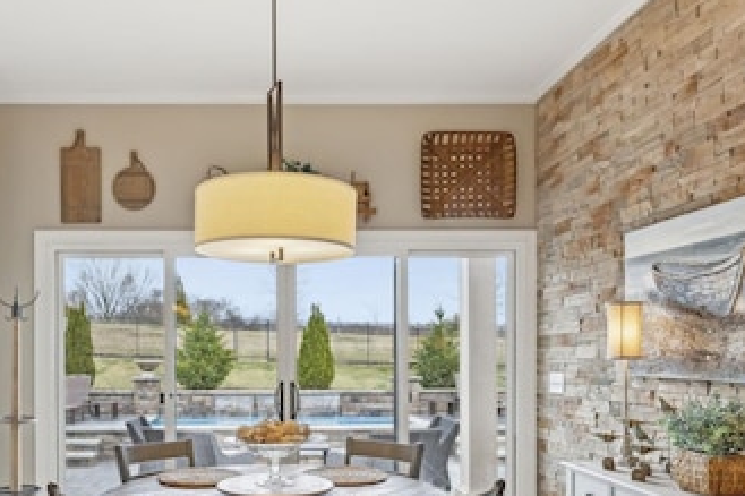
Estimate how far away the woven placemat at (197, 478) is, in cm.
298.8
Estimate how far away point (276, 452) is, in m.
2.600
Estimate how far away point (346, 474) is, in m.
3.040
